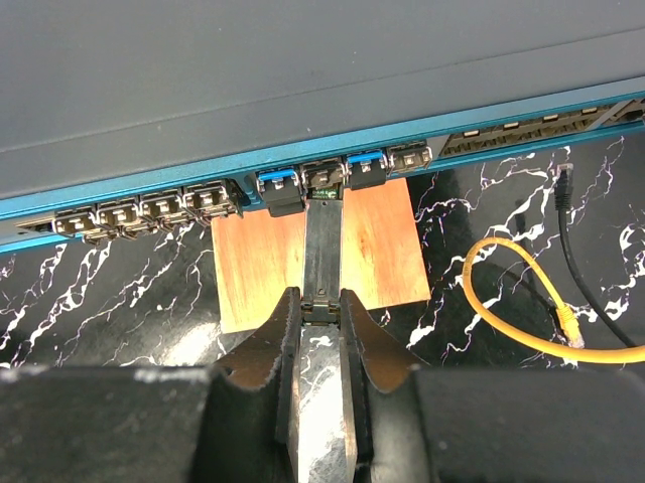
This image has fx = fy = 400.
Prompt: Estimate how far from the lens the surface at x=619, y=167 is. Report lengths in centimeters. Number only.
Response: 41.5

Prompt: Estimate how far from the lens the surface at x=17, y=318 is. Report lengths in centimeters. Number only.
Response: 46.7

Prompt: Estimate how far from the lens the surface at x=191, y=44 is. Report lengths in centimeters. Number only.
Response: 12.7

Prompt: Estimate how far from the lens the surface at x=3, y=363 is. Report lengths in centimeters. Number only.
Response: 45.9

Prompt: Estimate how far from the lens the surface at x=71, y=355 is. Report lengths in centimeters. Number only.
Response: 45.1

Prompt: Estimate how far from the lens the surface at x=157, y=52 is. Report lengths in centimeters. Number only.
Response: 12.7

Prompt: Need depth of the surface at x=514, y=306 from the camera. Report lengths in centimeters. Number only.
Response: 40.3

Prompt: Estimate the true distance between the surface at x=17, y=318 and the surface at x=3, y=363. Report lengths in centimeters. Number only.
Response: 5.3

